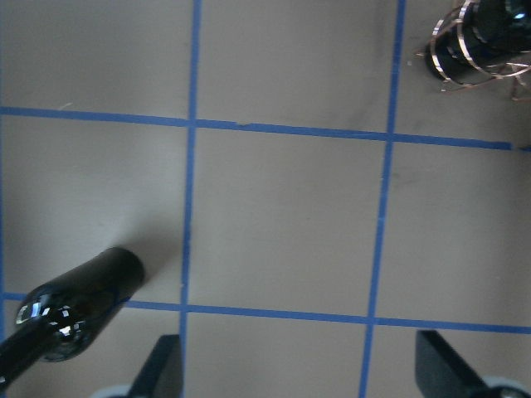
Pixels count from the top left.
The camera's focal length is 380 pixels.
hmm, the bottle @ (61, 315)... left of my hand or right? left
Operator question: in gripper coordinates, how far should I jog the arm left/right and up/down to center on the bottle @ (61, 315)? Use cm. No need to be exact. 19 cm to the left, 6 cm down
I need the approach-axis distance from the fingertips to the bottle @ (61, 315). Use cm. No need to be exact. approximately 17 cm
